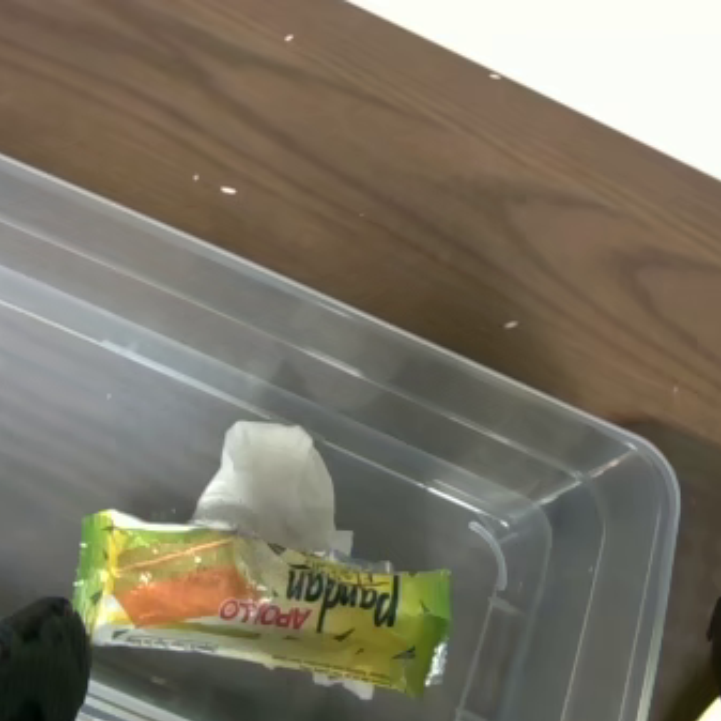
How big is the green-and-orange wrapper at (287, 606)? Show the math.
Actual span ≈ 13.2 cm
Edges: (78, 572), (447, 633)
Apparent span = √((447 - 78)² + (633 - 572)²) = 374 px
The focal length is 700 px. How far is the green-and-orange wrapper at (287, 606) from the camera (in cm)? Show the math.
Distance = focal length × actual span / apparent span = 700 × 13.2 / 374 = 24.7 cm
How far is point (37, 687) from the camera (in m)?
0.083
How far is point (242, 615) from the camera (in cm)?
24.1
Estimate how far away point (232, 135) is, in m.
0.376
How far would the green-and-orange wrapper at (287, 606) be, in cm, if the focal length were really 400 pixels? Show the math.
Distance = focal length × actual span / apparent span = 400 × 13.2 / 374 = 14.1 cm
